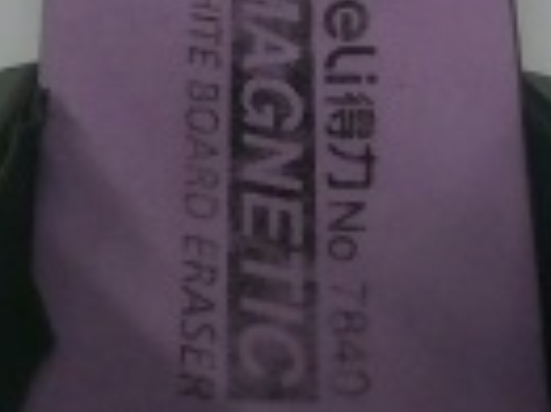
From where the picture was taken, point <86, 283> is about 8.2 centimeters away.
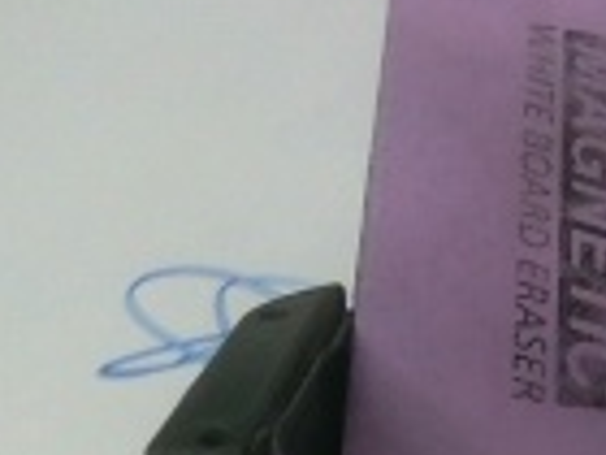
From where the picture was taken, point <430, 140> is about 10.0 centimeters away.
